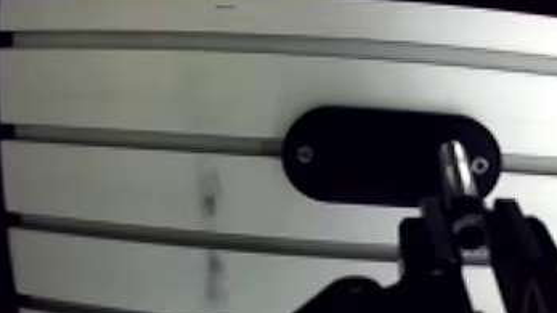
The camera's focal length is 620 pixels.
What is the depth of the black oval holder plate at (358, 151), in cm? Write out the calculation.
Real size ~ 10.3 cm
Opposite edges: (283, 151), (499, 165)
Apparent size = sqrt((499 - 283)**2 + (165 - 151)**2) = 216 px
Distance = focal length * real size / apparent size = 620 * 10.3 / 216 = 29.6 cm
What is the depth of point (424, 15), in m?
0.28
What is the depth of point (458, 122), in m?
0.29
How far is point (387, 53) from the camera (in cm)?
29.3
